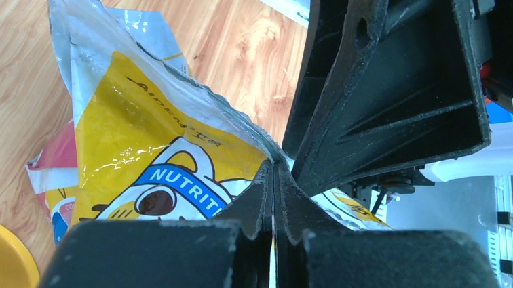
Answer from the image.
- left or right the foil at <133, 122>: Left.
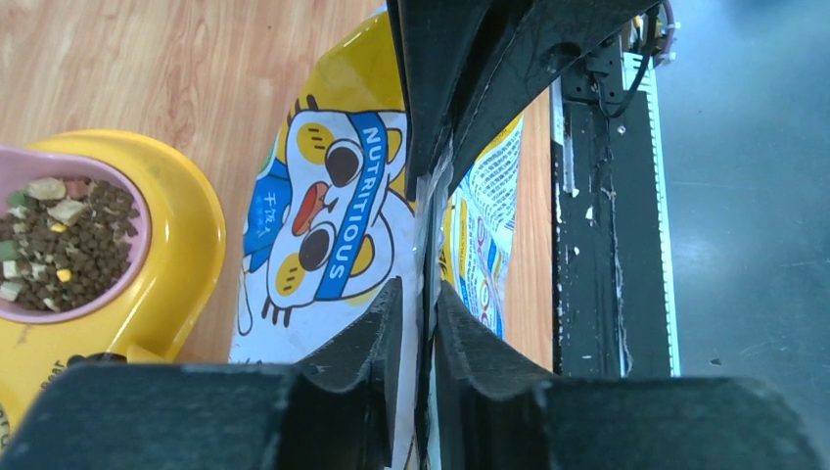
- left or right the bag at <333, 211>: Left.
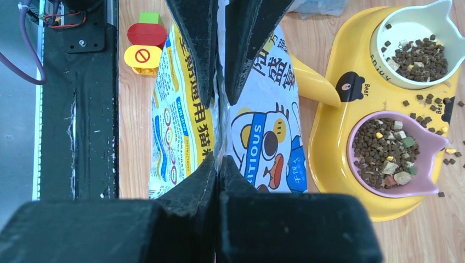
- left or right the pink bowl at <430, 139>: Right.
